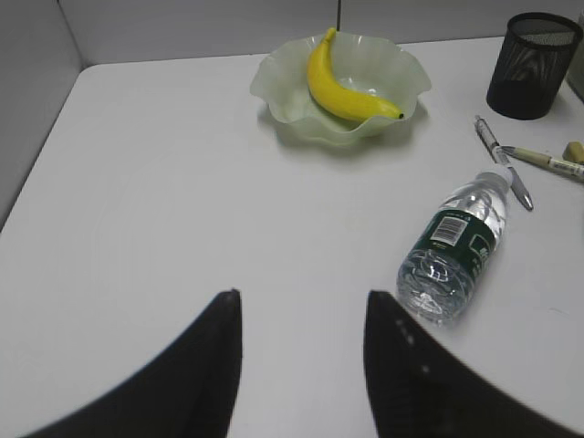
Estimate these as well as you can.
Work out whether the spot at pixel <255, 158> or the spot at pixel <490, 265> is the more distant one.
the spot at pixel <255, 158>

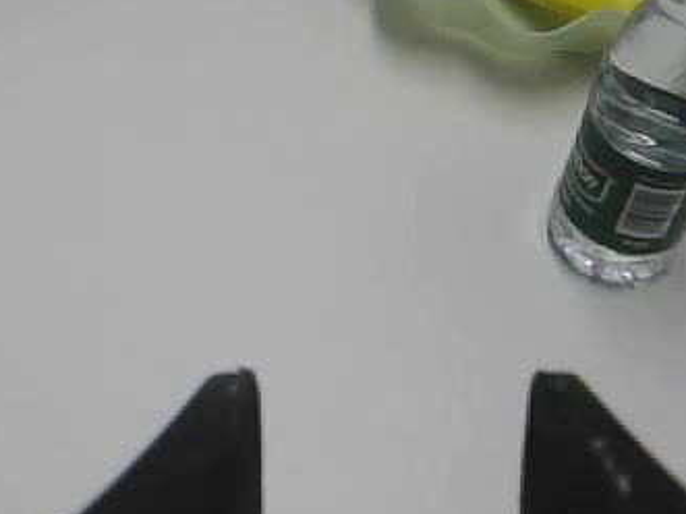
Work out whether the spot at pixel <54, 222> or the spot at pixel <573, 403> is the more distant one.
the spot at pixel <54, 222>

